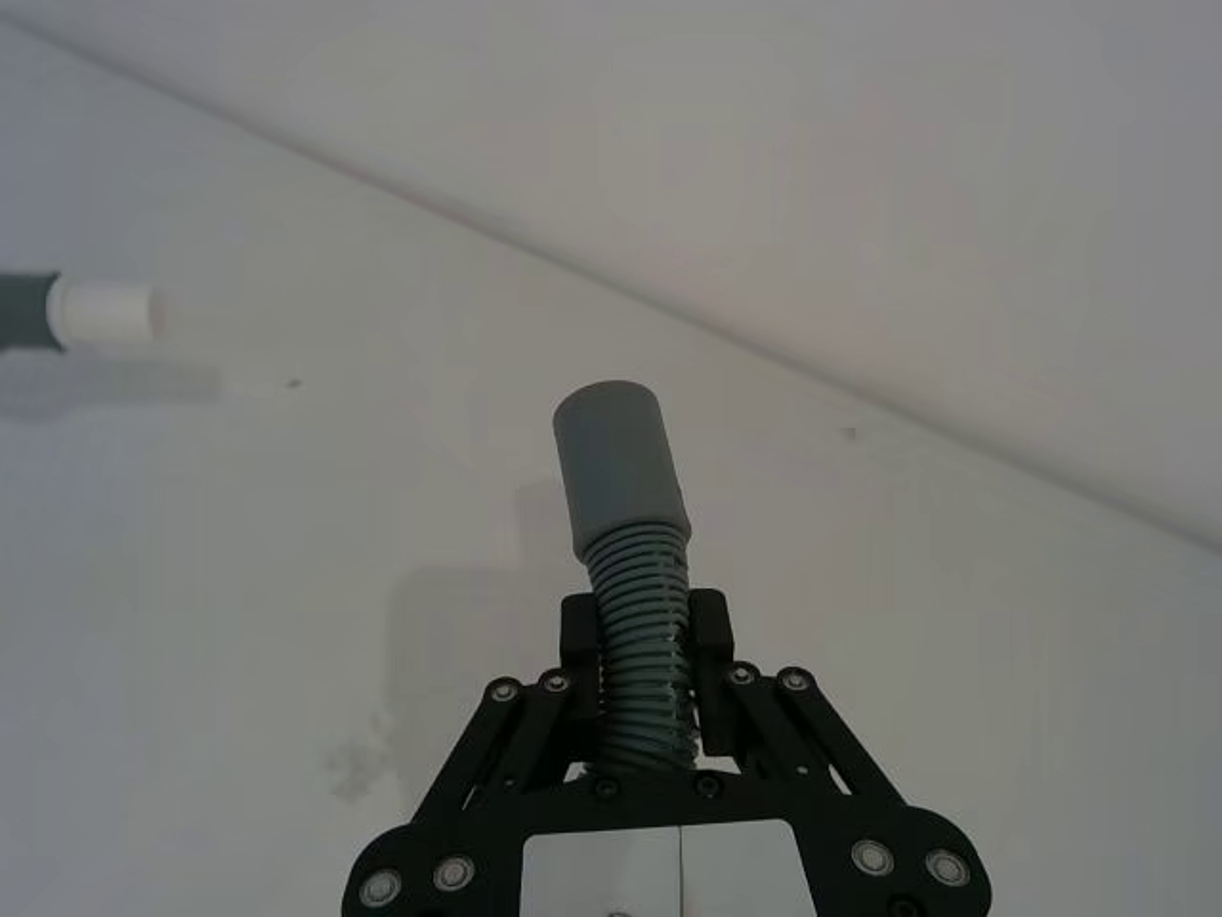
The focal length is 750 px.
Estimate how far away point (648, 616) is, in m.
0.157
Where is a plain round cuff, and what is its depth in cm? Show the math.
Location: (617, 461)
Opposite edges: (562, 478), (668, 453)
Size in the image = √((668 − 562)² + (478 − 453)²) = 109 px
Real size ≈ 2.5 cm
Distance from the camera = focal length × real size / size in the image = 750 × 2.5 / 109 = 17.2 cm
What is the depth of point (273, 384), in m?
0.311
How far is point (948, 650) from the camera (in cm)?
29.3
